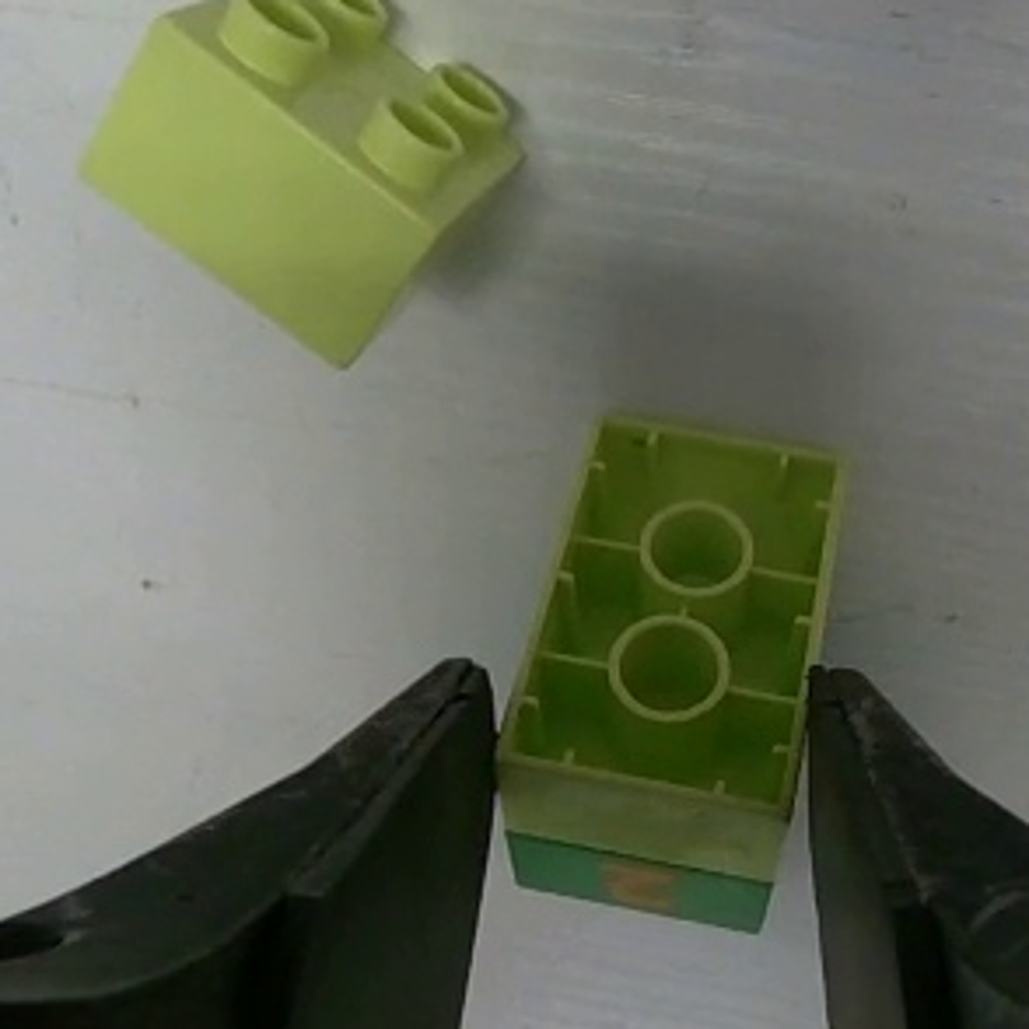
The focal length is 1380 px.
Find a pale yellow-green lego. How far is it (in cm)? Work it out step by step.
Position in the image: (278, 141)
Edge pixels: (156, 26), (432, 247)
Size in the image = √((432 - 156)² + (247 - 26)²) = 354 px
Actual size ≈ 3.2 cm
Depth = focal length · actual size / size in the image = 1380 · 3.2 / 354 = 12.5 cm
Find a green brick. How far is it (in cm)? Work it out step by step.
Position in the image: (649, 747)
Edge pixels: (633, 858), (704, 430)
Size in the image = √((704 - 633)² + (858 - 430)²) = 434 px
Actual size ≈ 5.0 cm
Depth = focal length · actual size / size in the image = 1380 · 5.0 / 434 = 15.9 cm
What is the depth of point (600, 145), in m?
0.155
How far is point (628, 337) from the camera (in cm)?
16.5
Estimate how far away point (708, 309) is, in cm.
16.2
